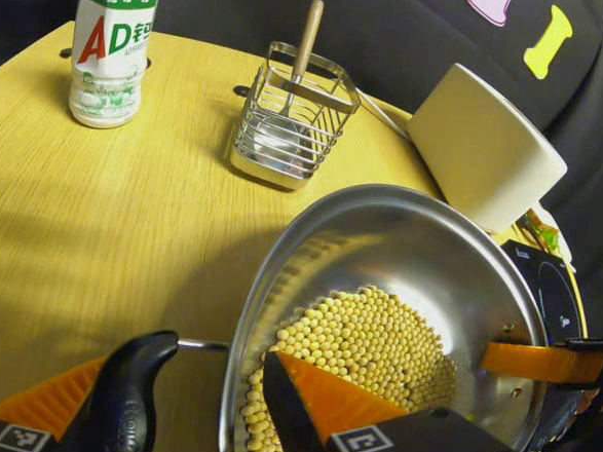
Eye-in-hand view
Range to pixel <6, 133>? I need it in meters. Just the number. 0.167
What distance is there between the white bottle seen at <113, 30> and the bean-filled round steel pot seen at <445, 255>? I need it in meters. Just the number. 0.308
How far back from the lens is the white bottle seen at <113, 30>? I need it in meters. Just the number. 0.155
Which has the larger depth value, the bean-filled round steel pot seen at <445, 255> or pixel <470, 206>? pixel <470, 206>
